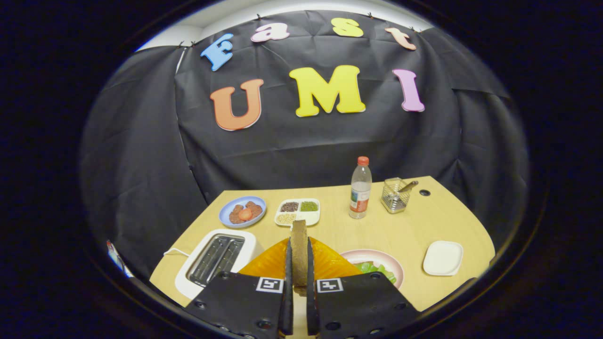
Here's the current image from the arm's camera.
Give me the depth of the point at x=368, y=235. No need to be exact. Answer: Roughly 0.40 m.
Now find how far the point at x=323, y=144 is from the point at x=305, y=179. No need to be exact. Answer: Roughly 0.24 m.
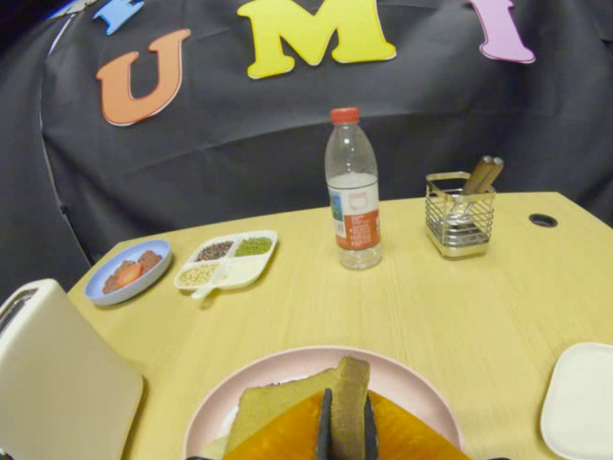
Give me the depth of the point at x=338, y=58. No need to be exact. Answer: Roughly 0.60 m.
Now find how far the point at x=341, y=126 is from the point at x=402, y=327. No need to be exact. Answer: Roughly 0.26 m.
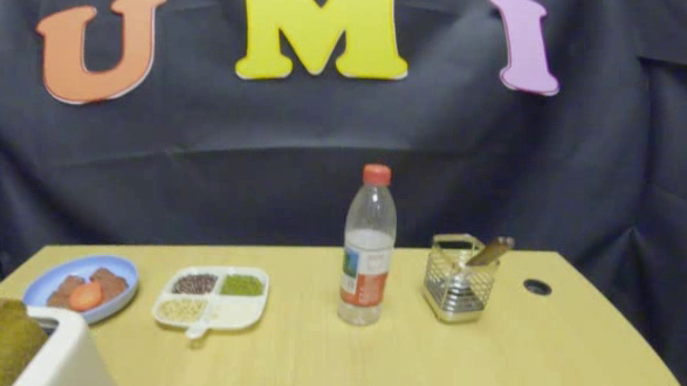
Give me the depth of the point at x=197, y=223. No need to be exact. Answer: Roughly 0.80 m.
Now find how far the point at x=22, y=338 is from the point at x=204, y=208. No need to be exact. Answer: Roughly 0.64 m.
